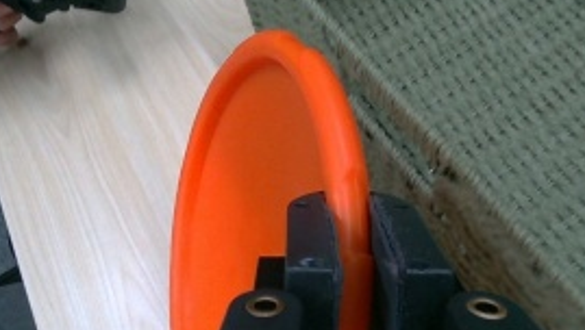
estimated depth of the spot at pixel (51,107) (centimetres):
42.4
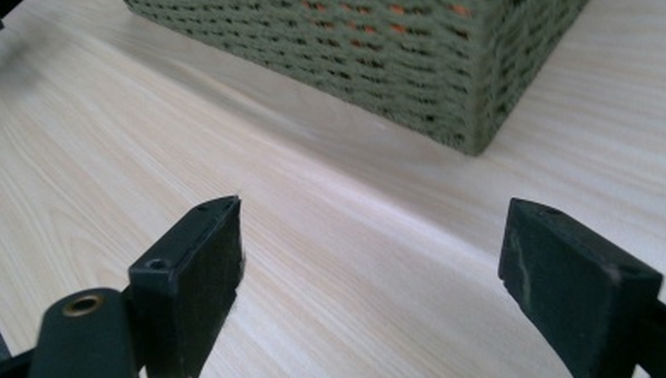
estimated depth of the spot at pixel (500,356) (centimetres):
15.1
